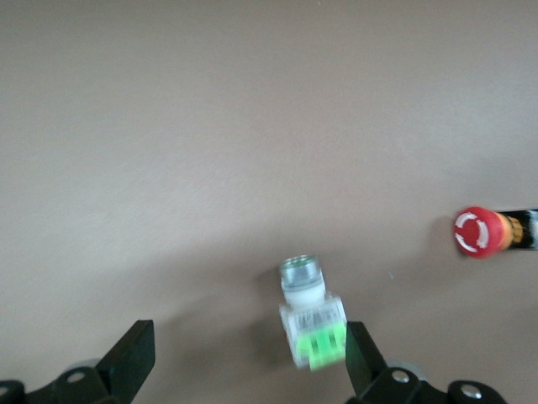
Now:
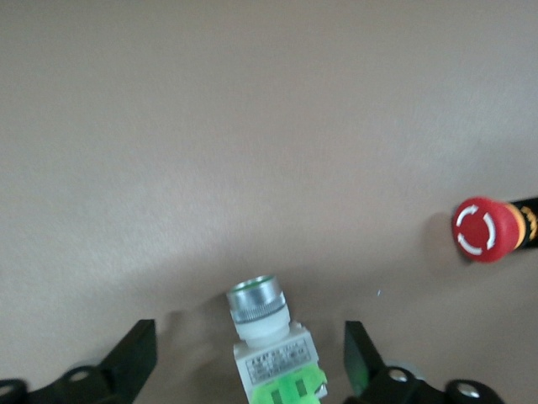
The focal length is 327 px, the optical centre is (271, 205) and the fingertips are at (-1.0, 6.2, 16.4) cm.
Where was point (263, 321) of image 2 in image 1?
[307, 292]
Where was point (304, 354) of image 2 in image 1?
[336, 317]
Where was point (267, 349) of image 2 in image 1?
[310, 311]
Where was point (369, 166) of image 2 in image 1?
[386, 170]
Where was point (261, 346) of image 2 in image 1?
[305, 309]
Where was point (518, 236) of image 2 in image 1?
[506, 239]
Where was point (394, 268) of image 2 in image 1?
[404, 258]
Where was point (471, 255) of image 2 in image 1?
[467, 251]
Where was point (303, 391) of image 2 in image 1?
[334, 344]
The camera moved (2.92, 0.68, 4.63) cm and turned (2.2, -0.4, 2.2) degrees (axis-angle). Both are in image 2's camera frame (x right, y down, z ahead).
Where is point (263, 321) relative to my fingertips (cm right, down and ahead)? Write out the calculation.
Same point in image 1: (307, 292)
Lens distortion: small
With the camera's turn undone = (307, 292) rotated by (-2.2, 0.4, -2.2) degrees = (313, 304)
Parallax in x = 313 - 263 = 50 px
Pixels from centre = 313 - 271 = 42 px
Depth = (focal length * move right - pixels from centre * move ahead) / parallax = (327 * 2.92 - 42 * 4.63) / 50 = (954.84 - 194.46) / 50 = 760.38 / 50 = 15.2 cm
Right of the camera = (x - centre x) * depth / focal length = (263 - 271) * 15.2 / 327 = -0.4 cm
Down from the camera = (y - centre y) * depth / focal length = (321 - 205) * 15.2 / 327 = 5.4 cm
From the fingertips = (right, down, depth) - fingertips = (-0.4, 5.4, 15.2) - (-1.0, 6.2, 16.4) = (0.6, -0.8, -1.2) cm
Is that point where the fingertips would close? yes
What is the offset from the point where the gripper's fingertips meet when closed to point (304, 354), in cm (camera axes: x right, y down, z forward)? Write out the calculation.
Same point in image 1: (336, 317)
Lens distortion: small
With the camera's turn undone = (336, 317) rotated by (-2.2, 0.4, -2.2) degrees = (344, 329)
Parallax in x = 344 - 304 = 40 px
Pixels from centre = 344 - 271 = 73 px
Depth = (focal length * move right - pixels from centre * move ahead) / parallax = (327 * 2.92 - 73 * 4.63) / 40 = (954.84 - 337.99) / 40 = 616.85 / 40 = 15.4 cm
Right of the camera = (x - centre x) * depth / focal length = (304 - 271) * 15.4 / 327 = 1.6 cm
Down from the camera = (y - centre y) * depth / focal length = (354 - 205) * 15.4 / 327 = 7.0 cm
From the fingertips = (right, down, depth) - fingertips = (1.6, 7.0, 15.4) - (-1.0, 6.2, 16.4) = (2.6, 0.8, -1.0) cm
Is that point where the fingertips would close? maybe
